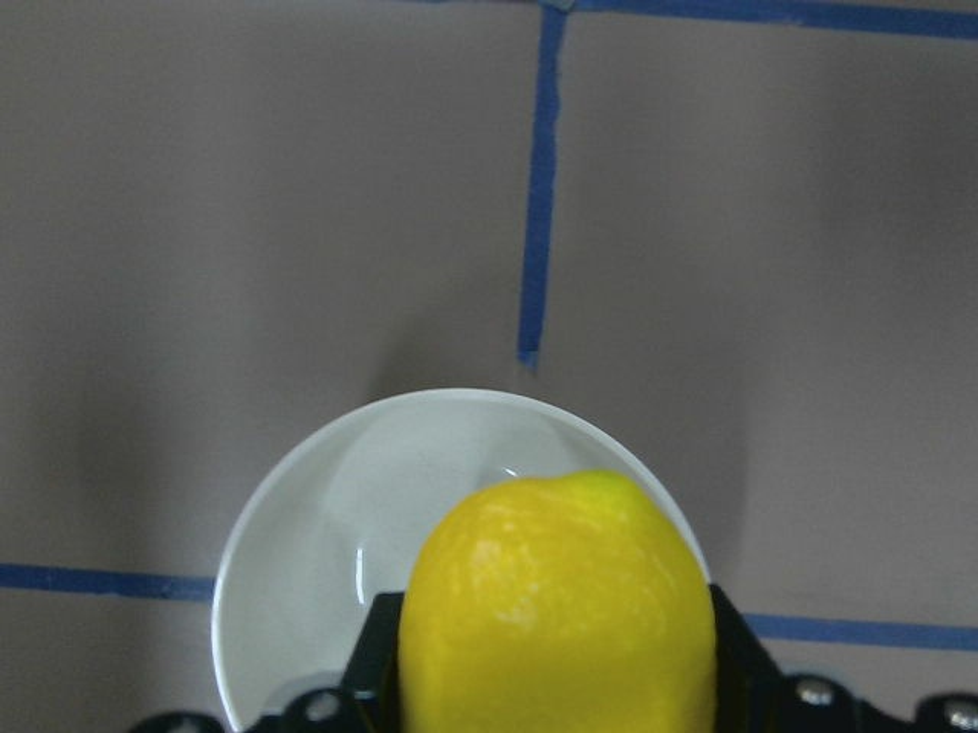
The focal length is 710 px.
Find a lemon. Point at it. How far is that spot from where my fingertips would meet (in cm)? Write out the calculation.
Where the fingertips would meet: at (544, 622), depth ≈ 16.0 cm
Lemon: at (558, 611), depth ≈ 12.0 cm
Ahead = object depth − fingertip depth = 12.0 − 16.0 = -4.0 cm
Right of the fingertips ≈ -0.1 cm
Down from the fingertips ≈ -1.6 cm
Distance = √(ahead² + right² + down²) = √((-4.0)² + (-0.1)² + (-1.6)²) = 4.3 cm
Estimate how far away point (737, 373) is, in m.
0.281
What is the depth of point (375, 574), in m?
0.276
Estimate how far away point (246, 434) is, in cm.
28.3
